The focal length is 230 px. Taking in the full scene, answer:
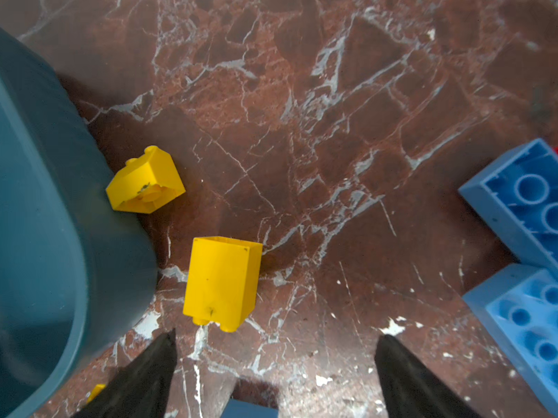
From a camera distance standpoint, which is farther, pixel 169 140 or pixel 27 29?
pixel 27 29

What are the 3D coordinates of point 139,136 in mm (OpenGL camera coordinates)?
(-103, 50, -171)

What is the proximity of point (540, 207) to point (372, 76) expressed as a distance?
10.6cm

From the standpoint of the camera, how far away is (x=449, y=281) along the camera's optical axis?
134 mm

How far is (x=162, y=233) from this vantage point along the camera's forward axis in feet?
0.534

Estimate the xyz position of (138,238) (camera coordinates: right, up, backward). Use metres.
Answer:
(-0.086, -0.017, -0.142)

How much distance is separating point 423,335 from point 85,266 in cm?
17.1

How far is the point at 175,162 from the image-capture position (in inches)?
6.51

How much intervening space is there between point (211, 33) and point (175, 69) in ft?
0.116

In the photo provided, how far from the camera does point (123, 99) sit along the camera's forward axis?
0.176 meters

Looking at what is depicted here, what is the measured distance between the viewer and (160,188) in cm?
14.5

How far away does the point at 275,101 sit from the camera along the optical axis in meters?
0.157

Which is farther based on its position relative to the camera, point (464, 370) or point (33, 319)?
point (33, 319)

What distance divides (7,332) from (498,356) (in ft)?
1.056

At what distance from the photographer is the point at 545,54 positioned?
0.135 metres

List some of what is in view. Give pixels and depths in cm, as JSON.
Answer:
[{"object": "toppled yellow brick", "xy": [222, 282], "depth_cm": 12.3}]

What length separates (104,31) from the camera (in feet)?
0.601

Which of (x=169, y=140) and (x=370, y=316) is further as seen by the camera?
(x=169, y=140)
